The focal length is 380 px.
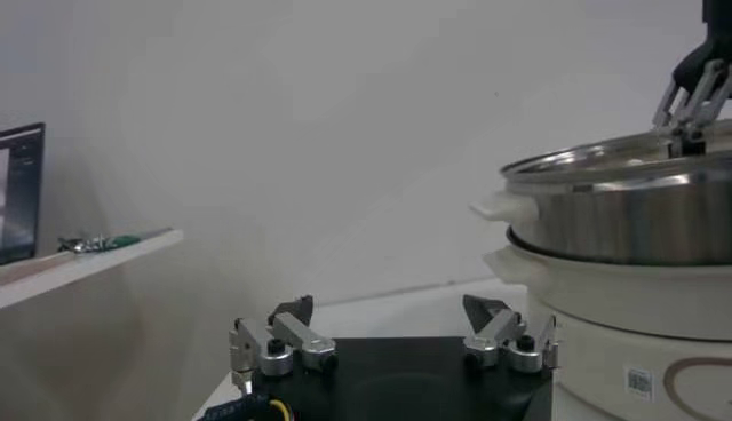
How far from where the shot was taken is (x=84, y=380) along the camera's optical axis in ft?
2.73

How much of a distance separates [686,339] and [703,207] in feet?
0.33

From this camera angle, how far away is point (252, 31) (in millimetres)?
661

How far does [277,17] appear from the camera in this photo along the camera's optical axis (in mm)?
653

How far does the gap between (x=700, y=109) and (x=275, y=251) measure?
2.127ft

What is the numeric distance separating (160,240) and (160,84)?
0.31 metres

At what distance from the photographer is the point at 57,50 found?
701 mm

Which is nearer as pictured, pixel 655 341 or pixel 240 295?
pixel 655 341

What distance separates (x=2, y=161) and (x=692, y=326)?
39.35 inches

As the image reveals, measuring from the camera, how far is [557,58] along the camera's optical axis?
2.038 feet

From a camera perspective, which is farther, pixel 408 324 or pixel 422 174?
pixel 422 174

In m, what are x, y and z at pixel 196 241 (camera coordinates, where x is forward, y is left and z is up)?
(0.747, 0.346, -0.056)

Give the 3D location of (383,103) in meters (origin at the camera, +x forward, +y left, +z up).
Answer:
(0.663, -0.025, 0.195)

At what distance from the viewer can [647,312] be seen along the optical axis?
27.6 cm

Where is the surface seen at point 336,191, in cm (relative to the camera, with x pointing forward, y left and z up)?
(70.1, 6.1, 4.2)

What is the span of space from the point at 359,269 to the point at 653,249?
1.713 ft

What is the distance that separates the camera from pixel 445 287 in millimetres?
700

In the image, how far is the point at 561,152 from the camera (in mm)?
483

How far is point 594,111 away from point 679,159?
45.4cm

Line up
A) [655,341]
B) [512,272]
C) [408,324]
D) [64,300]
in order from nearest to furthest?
[655,341]
[512,272]
[408,324]
[64,300]

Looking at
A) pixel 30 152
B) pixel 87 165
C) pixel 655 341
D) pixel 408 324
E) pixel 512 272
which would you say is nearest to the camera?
pixel 655 341

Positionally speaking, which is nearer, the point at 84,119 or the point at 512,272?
the point at 512,272

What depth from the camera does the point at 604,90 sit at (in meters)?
0.62
